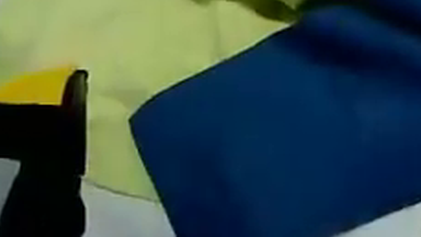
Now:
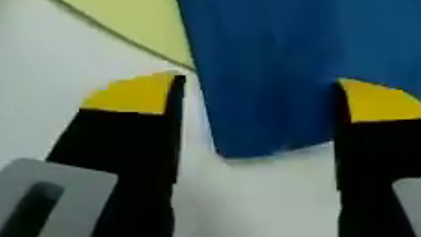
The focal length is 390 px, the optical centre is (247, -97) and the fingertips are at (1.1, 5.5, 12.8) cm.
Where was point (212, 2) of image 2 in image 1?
[169, 146]
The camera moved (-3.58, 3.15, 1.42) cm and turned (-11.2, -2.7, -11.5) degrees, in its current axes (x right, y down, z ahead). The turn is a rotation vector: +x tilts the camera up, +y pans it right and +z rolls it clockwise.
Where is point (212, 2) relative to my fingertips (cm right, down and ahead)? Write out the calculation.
In image 1: (169, 146)
Lens distortion: too large to triangulate
Depth ≈ 15.2 cm
Right of the camera = (x - centre x) · depth / focal length = (212 - 247) · 15.2 / 390 = -1.4 cm
Down from the camera = (y - centre y) · depth / focal length = (2 - (-97)) · 15.2 / 390 = 3.9 cm
From the fingertips = (right, down, depth) - fingertips = (-1.4, 3.9, 15.2) - (1.1, 5.5, 12.8) = (-2.5, -1.6, 2.4) cm
Would closing now pinch that exact spot? no
